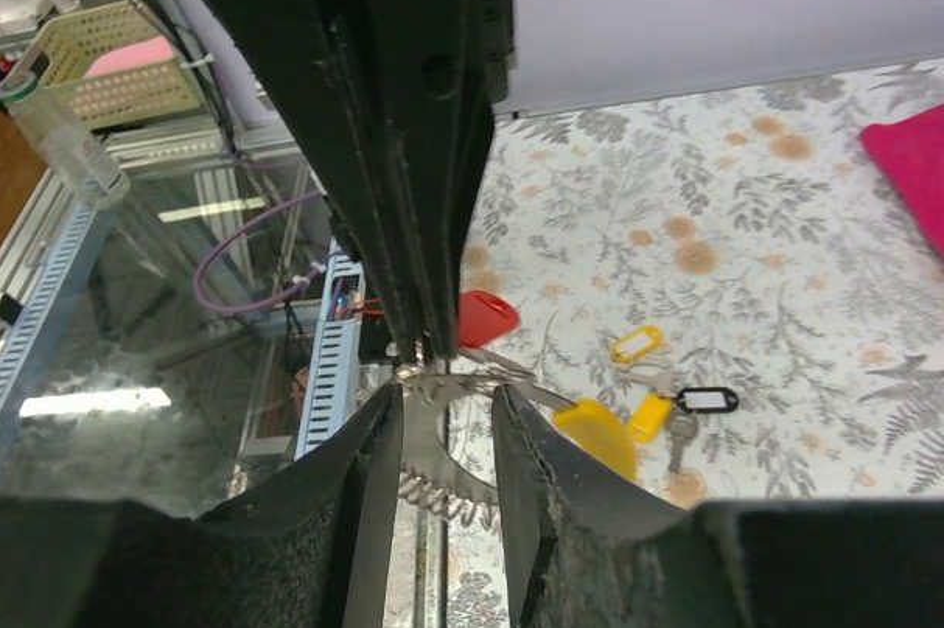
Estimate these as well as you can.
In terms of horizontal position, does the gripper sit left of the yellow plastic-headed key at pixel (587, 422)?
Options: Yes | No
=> Yes
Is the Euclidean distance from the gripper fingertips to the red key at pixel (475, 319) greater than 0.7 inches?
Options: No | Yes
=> Yes
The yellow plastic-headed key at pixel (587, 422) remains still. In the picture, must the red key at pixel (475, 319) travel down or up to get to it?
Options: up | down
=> down
